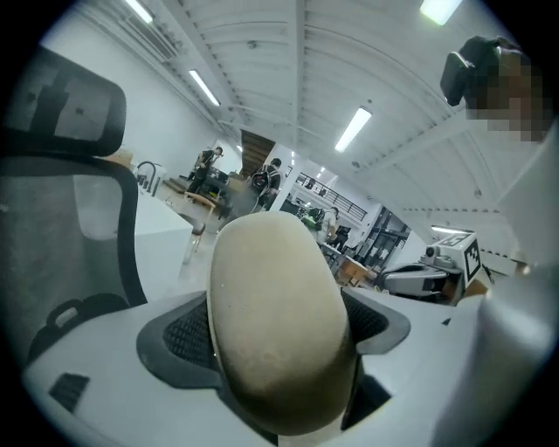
So how far away from us is pixel (289, 127) in this picture?
A: 436 centimetres
B: 645 centimetres
C: 294 centimetres
D: 956 centimetres

C

Checking: how far is pixel (279, 153) from my camera right now?
A: 190 centimetres
B: 379 centimetres

B

Range to pixel (362, 179)?
A: 310 centimetres
B: 662 centimetres
C: 145 centimetres
D: 1414 centimetres

A

depth of pixel (369, 179)
A: 74 centimetres
B: 190 centimetres
C: 118 centimetres
D: 305 centimetres

D

What's the camera depth reading for pixel (202, 137)?
A: 385 centimetres
B: 262 centimetres

A

